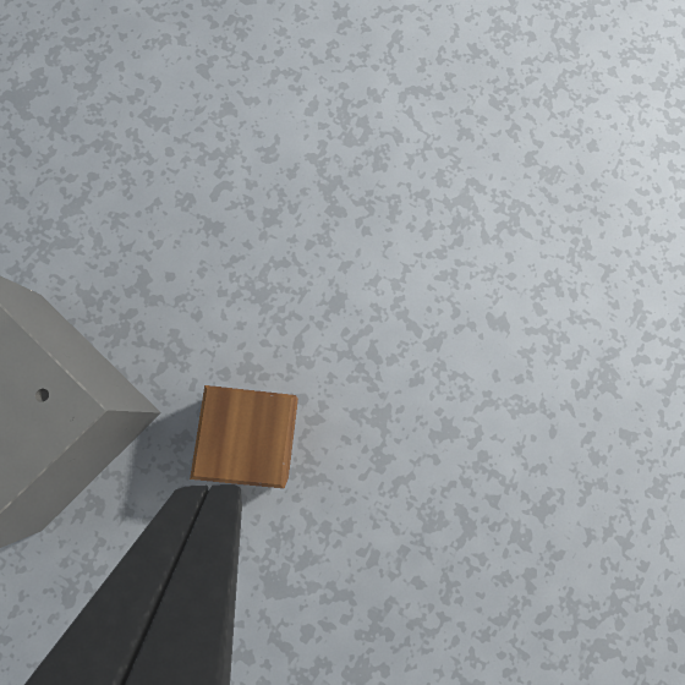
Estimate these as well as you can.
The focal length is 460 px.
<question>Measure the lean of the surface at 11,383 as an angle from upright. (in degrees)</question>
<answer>90</answer>
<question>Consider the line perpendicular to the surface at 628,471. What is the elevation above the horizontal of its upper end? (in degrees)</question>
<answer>90</answer>
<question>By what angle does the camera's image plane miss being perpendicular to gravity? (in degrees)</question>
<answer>10</answer>
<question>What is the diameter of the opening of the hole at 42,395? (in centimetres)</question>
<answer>0.4</answer>
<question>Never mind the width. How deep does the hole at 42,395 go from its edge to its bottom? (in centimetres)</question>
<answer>0.3</answer>
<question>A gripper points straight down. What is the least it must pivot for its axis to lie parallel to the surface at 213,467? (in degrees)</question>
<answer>90</answer>
